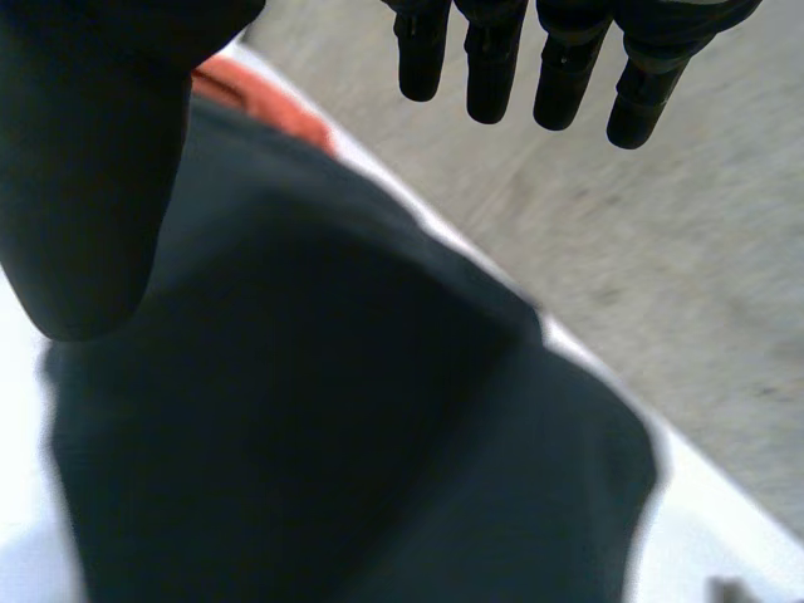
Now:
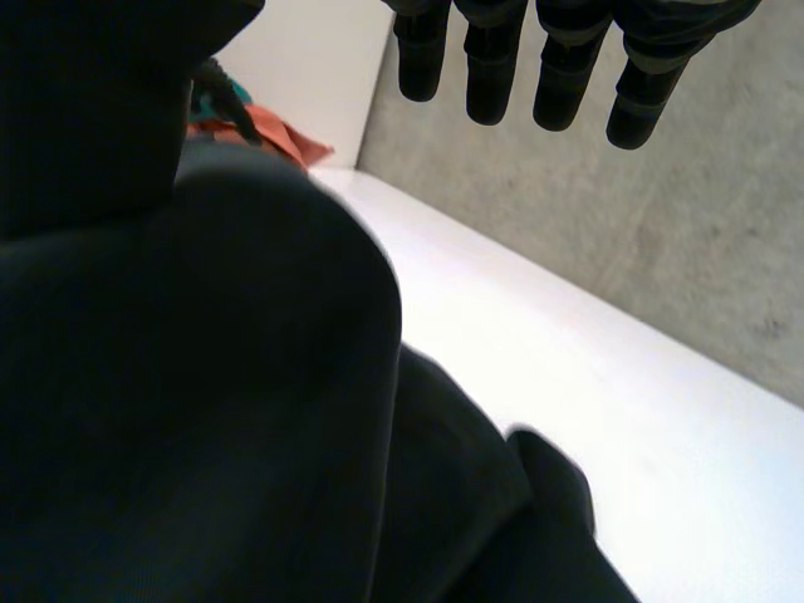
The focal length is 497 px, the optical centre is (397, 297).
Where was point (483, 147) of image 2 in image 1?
[383, 52]
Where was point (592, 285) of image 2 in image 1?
[460, 224]
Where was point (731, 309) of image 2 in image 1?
[578, 270]
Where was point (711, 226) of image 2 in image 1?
[580, 186]
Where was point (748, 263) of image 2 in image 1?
[603, 228]
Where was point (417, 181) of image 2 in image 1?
[307, 74]
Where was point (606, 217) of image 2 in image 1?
[488, 156]
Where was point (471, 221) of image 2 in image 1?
[355, 132]
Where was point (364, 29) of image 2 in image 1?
out of view
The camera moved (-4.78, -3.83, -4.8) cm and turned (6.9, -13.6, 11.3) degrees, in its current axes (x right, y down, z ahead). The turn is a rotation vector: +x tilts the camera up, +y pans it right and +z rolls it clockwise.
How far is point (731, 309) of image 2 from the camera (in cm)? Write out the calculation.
In image 1: (578, 270)
Lens distortion: small
With the camera's turn undone = (578, 270) rotated by (-6.9, 13.6, -11.3) degrees = (721, 278)
Parallax in y = 278 − 309 = -31 px
Pixels from centre = 278 − 297 = -19 px
Depth = (focal length × move down − pixels from centre × move ahead) / parallax = (497 × (-3.83) − (-19) × (-4.8)) / (-31) = (-1903.51 − 91.2) / (-31) = -1994.71 / (-31) = 64.3 cm
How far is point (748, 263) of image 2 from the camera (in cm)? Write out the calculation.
In image 1: (603, 228)
Lens distortion: small
With the camera's turn undone = (603, 228) rotated by (-6.9, 13.6, -11.3) degrees = (739, 227)
Parallax in y = 227 − 263 = -36 px
Pixels from centre = 227 − 297 = -70 px
Depth = (focal length × move down − pixels from centre × move ahead) / parallax = (497 × (-3.83) − (-70) × (-4.8)) / (-36) = (-1903.51 − 336) / (-36) = -2239.51 / (-36) = 62.2 cm
